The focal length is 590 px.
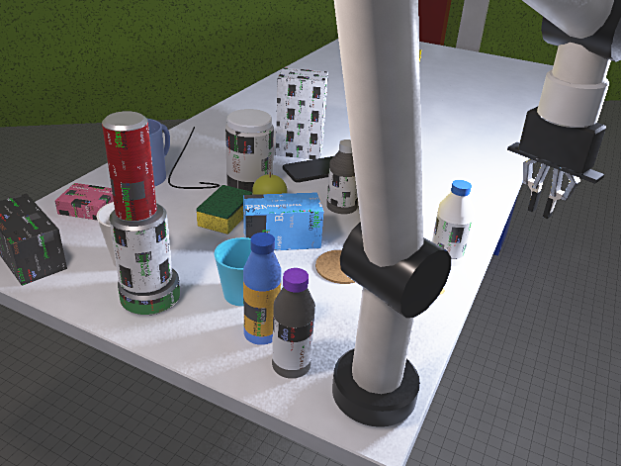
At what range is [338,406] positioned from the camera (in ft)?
2.308

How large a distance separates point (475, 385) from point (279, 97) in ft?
4.250

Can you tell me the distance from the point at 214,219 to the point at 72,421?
114.4cm

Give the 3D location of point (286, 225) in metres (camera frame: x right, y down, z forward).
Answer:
(-0.039, -0.013, 0.946)

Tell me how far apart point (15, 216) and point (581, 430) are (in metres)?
1.760

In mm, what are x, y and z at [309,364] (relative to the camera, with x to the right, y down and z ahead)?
(-2, 167, 749)

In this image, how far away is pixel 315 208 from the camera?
949 mm

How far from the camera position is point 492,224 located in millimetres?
1079

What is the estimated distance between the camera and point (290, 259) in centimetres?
95.3

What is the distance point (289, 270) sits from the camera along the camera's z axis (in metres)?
0.692

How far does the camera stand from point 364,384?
0.686 meters

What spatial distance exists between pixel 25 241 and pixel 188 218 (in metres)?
0.282

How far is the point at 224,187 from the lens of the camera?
3.491ft

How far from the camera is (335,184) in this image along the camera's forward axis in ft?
3.449

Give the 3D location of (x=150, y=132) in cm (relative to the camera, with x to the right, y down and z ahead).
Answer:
(-31.2, -19.7, 114.2)

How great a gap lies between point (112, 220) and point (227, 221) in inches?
10.05

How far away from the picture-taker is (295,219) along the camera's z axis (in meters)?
0.942

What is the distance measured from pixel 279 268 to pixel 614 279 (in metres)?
2.268
